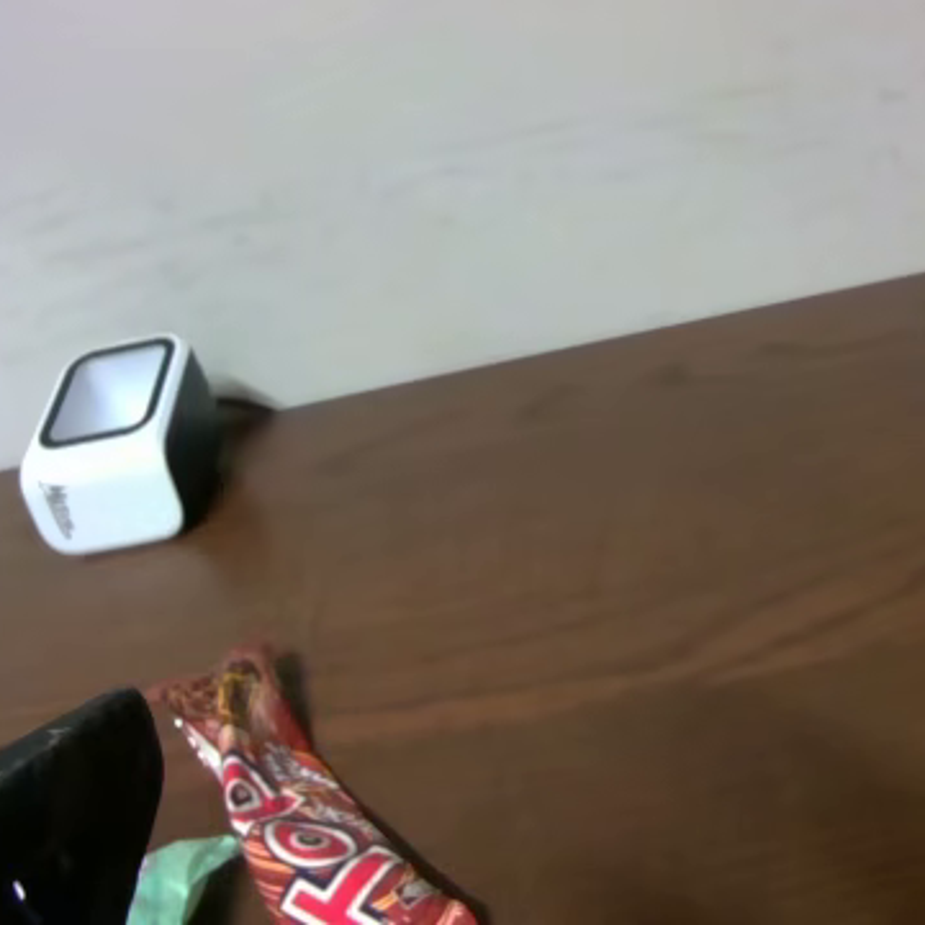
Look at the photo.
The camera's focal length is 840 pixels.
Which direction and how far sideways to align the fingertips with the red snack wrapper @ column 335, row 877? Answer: Left 71mm
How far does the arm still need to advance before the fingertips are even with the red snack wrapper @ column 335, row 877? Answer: 101mm
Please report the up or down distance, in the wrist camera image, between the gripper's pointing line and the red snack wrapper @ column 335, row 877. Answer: Down 145mm
